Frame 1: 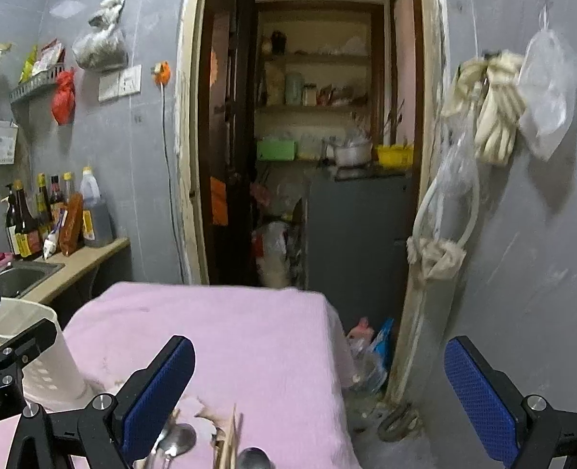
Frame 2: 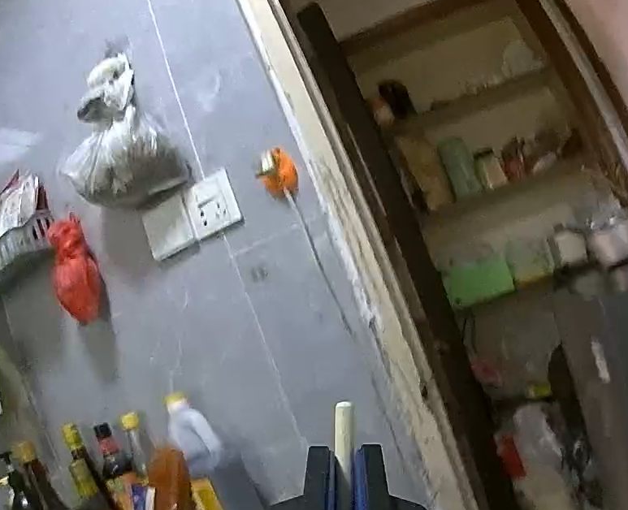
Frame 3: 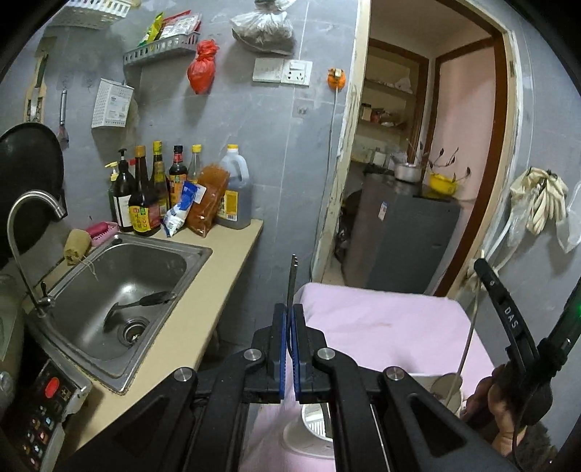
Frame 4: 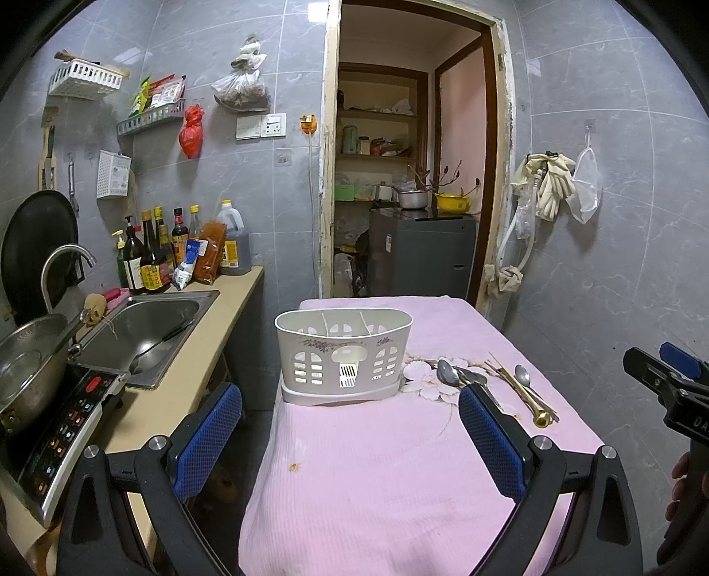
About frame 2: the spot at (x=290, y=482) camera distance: 0.72m
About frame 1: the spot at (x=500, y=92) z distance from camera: 0.45m
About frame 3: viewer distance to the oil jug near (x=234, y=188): 0.61m
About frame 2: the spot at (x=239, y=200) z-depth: 0.76m
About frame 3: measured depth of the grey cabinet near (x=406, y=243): 1.14m
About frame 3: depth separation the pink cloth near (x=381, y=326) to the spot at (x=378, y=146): 1.35m
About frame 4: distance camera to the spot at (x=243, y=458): 1.01m
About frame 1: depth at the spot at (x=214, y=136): 1.52m
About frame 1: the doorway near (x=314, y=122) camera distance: 2.02m
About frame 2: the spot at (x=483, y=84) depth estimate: 1.89m
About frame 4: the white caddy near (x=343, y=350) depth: 0.35m
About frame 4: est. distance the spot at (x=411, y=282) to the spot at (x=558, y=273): 0.79m
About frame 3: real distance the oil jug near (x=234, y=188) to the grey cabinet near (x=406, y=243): 0.99m
